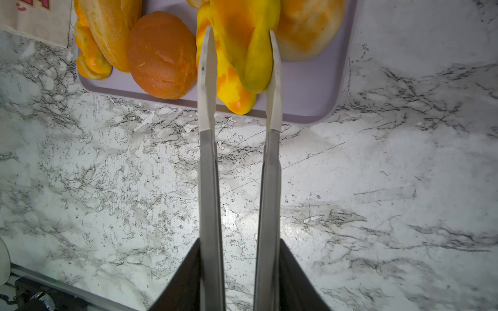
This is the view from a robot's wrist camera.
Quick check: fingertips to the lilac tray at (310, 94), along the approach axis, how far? Looks like 5.7 inches.
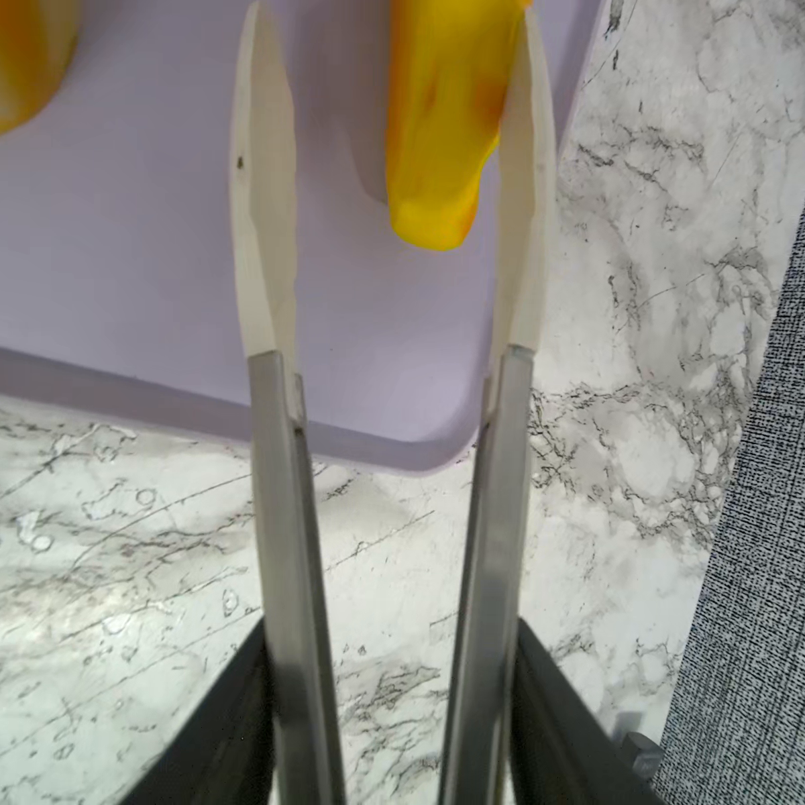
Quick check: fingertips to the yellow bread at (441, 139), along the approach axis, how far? Looks like 3.3 inches.
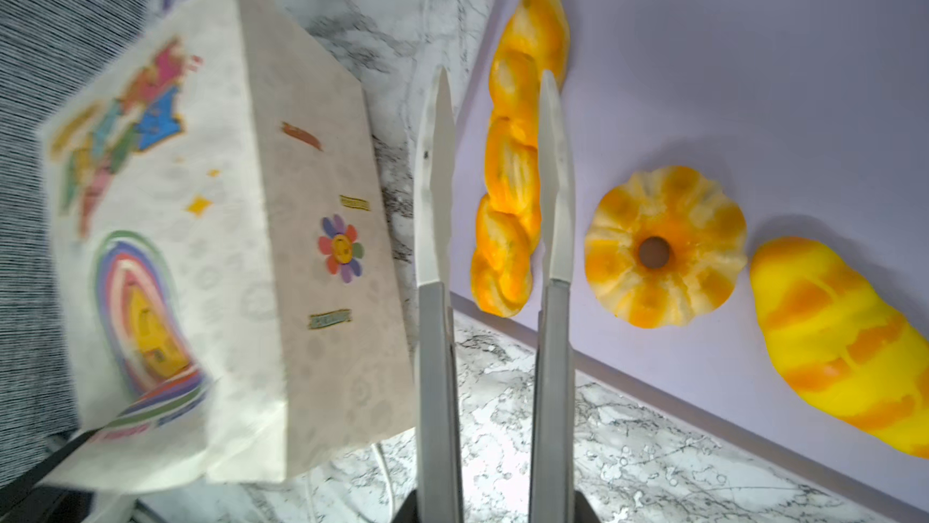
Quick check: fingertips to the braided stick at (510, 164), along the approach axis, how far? Looks like 7.7 inches.
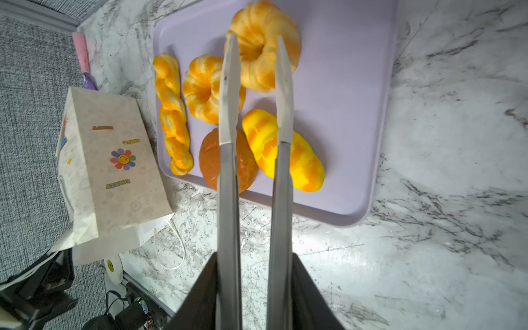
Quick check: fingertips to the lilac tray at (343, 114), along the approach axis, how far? Looks like 5.5 inches.
